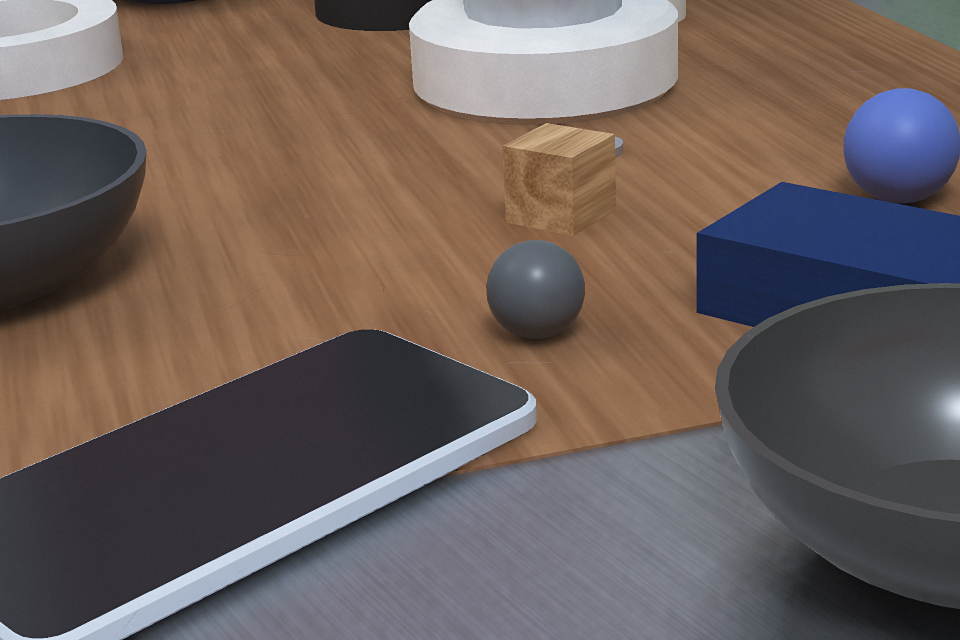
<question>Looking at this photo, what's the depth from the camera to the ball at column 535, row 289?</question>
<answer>19.5 in.</answer>
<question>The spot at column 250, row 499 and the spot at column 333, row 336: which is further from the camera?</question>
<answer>The spot at column 333, row 336 is further.</answer>
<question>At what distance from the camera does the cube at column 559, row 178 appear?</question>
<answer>The depth is 22.9 in.</answer>
